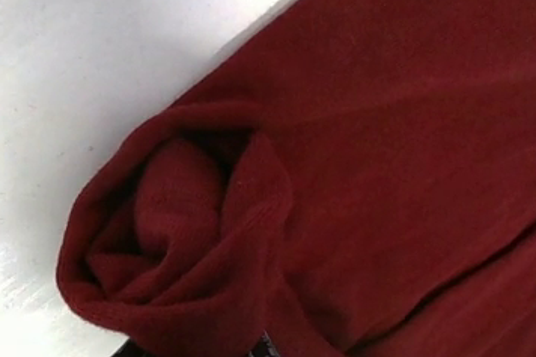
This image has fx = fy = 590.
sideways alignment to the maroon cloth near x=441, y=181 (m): right: 0.066
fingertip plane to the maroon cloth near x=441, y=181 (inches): 1.7
